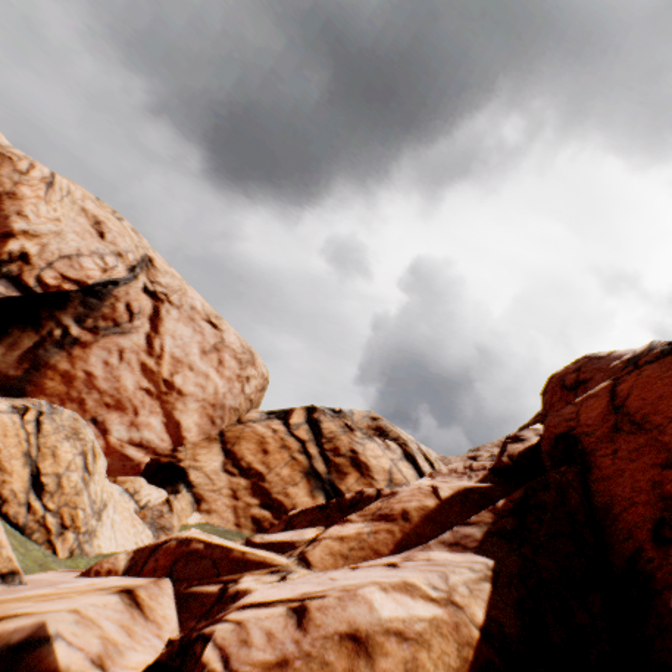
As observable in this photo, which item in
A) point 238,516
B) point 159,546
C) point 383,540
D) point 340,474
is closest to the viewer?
point 383,540

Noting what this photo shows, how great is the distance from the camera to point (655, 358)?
1385cm

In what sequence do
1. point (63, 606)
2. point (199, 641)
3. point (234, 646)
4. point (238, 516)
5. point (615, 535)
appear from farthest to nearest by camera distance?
point (238, 516), point (615, 535), point (63, 606), point (199, 641), point (234, 646)

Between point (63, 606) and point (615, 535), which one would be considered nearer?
point (63, 606)

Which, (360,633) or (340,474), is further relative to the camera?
(340,474)

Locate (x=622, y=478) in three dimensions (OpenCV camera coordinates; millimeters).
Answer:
(7388, 3660, 11805)

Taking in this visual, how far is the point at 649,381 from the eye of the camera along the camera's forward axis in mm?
13175

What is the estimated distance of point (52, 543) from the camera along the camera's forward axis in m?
17.8

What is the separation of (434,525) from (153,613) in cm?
762

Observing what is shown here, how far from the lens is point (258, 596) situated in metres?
8.55

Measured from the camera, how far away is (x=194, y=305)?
127 feet

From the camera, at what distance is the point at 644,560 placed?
10268 millimetres

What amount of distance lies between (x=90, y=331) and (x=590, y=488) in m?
30.8

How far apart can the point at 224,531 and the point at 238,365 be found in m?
15.0

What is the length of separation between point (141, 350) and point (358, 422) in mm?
20943

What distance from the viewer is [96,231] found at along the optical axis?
31.8 metres

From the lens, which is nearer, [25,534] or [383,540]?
[383,540]

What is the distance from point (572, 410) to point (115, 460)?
28.0 meters

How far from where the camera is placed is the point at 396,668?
6.69 meters

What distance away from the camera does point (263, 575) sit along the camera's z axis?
1222 cm

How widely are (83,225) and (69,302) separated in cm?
505

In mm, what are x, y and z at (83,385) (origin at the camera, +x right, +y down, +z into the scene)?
(-15999, 3120, 31362)

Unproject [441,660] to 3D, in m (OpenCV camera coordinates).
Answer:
(1.58, 4.78, 7.09)
